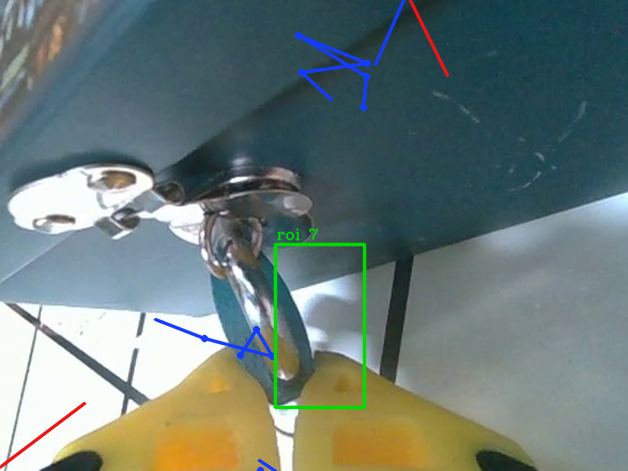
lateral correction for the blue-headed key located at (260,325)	4 millimetres left
